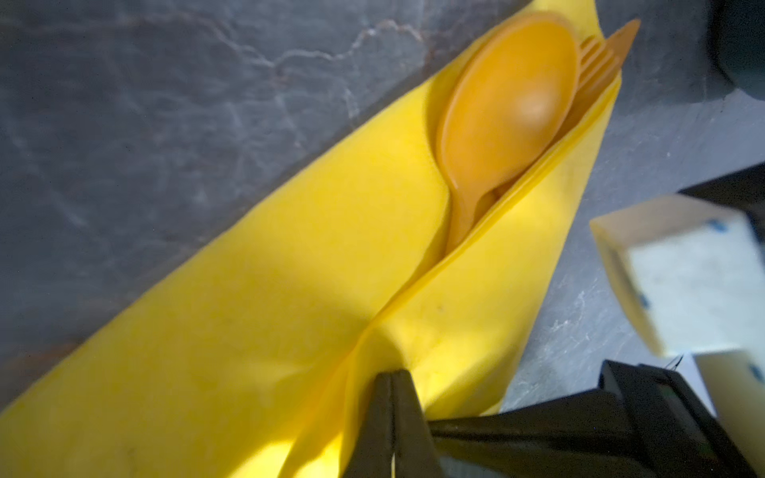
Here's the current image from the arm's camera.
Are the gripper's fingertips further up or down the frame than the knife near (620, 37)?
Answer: The gripper's fingertips are further down in the frame.
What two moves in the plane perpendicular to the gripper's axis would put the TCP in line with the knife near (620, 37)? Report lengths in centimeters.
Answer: The sideways and vertical offset from the gripper's axis to the knife near (620, 37) is 9.0 cm right and 10.5 cm up.
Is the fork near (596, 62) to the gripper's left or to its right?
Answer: From the hand's current position, the fork near (596, 62) is to the right.
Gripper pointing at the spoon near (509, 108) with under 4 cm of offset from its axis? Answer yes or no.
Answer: no
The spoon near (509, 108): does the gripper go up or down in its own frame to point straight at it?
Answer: In the gripper's frame, pointing straight at the spoon near (509, 108) requires the gripper to move up.
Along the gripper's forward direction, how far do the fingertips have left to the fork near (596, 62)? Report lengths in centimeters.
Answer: Counting only the direction the gripper points, the fork near (596, 62) is ahead of the jaw tips by 4.0 cm.
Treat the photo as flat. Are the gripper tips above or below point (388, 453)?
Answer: In the photo, the gripper tips are above point (388, 453).
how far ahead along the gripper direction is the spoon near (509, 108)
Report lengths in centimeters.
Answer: The forward offset of the spoon near (509, 108) from the gripper's fingertips along the approach axis is 2.4 cm.
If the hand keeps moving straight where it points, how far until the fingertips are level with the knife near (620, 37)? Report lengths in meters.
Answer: The along-axis distance from the fingertips to the knife near (620, 37) works out to 0.059 m.
